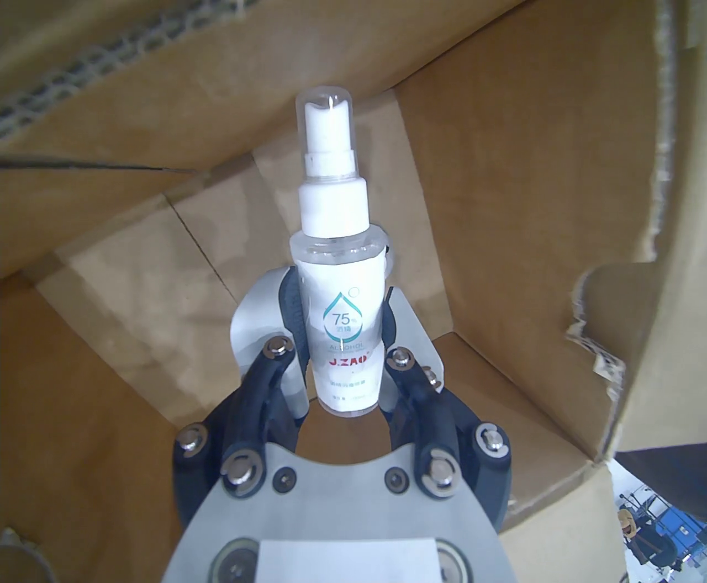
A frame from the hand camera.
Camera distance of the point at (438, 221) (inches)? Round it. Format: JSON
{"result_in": 9}
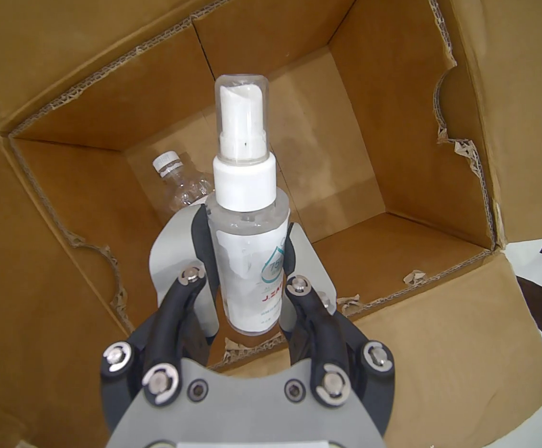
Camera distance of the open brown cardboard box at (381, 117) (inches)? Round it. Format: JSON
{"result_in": 10}
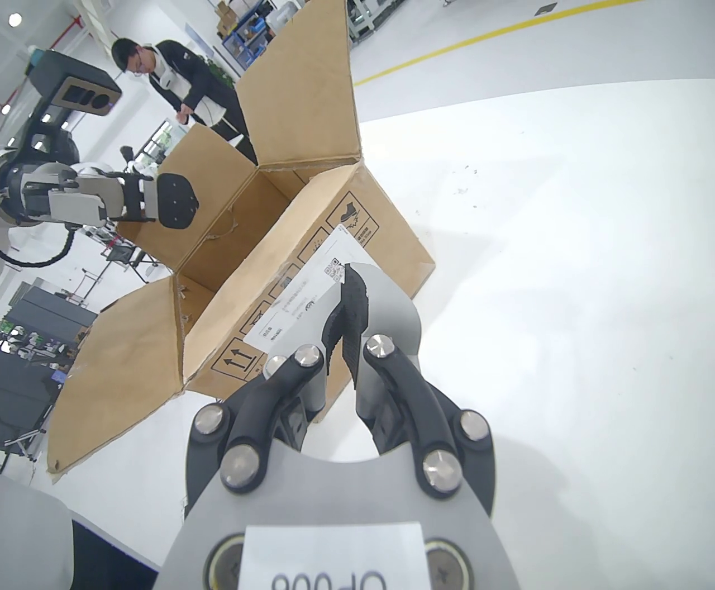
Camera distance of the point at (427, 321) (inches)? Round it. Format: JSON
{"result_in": 11}
